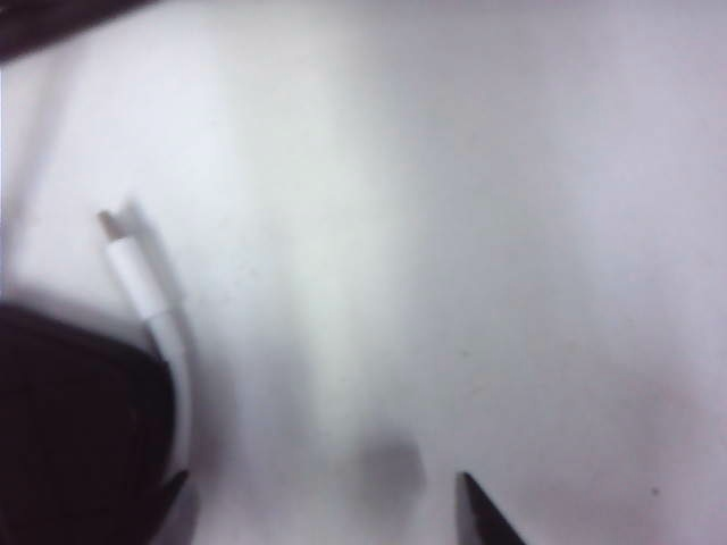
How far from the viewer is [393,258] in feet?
0.377

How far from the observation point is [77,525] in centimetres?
11.7

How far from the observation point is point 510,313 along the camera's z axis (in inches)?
4.41

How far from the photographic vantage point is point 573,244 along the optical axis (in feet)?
0.359

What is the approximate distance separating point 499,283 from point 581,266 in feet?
0.056

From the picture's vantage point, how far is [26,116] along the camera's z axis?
0.410ft

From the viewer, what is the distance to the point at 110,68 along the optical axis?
121 mm

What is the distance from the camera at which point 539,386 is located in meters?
0.112

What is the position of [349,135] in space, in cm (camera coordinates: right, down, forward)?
(-0.5, -3.1, 11.5)

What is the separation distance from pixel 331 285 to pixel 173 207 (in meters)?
0.042

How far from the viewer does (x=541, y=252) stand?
0.362ft

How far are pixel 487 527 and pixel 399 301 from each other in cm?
4.9

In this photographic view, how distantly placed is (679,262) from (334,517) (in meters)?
0.094

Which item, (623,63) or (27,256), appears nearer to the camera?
(623,63)

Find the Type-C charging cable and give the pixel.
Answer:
(145, 305)

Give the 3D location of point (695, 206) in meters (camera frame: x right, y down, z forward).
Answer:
(0.066, -0.014, 0.106)
